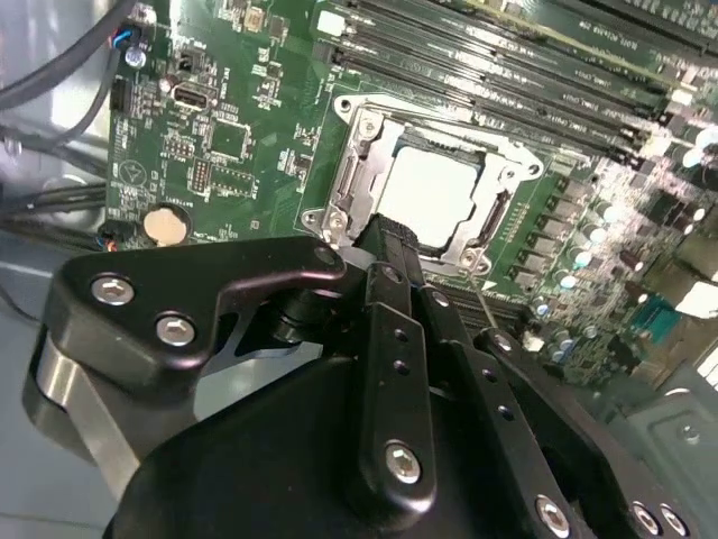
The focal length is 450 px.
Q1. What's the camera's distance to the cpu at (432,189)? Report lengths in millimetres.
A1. 207 millimeters

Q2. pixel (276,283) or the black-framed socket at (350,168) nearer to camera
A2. pixel (276,283)

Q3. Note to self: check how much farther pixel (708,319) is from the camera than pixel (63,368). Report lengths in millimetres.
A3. 159 millimeters

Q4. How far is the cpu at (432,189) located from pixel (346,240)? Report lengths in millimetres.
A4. 50 millimeters

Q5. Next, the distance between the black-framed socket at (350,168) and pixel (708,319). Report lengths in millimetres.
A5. 202 millimeters

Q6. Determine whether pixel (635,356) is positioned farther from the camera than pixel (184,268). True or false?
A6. true

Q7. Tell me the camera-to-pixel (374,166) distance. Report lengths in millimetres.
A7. 202 millimeters

